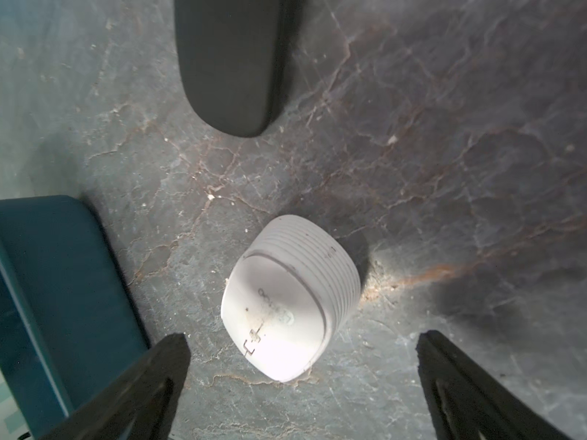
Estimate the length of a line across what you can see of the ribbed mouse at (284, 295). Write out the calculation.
Physical size ≈ 5.4 cm
Edges: (238, 260), (335, 333)
Size in pixels = √((335 − 238)² + (333 − 260)²) = 121 px
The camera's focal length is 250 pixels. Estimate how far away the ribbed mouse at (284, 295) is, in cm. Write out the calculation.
Depth = focal length × physical size / size in pixels = 250 × 5.4 / 121 = 11.2 cm
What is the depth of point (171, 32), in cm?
14.2
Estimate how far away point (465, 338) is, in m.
0.107
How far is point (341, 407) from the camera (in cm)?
14.6
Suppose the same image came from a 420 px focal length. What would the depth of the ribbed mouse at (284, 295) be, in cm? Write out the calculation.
Depth = focal length × physical size / size in pixels = 420 × 5.4 / 121 = 18.7 cm
